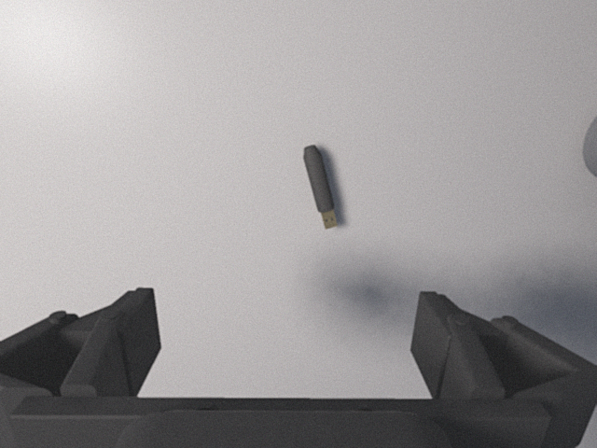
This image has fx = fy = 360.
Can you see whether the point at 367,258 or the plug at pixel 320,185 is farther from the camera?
The point at 367,258
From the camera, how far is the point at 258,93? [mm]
~201 millimeters
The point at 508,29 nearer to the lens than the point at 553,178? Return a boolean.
True
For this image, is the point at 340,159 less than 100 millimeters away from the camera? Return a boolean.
False
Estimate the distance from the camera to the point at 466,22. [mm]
~195 millimeters
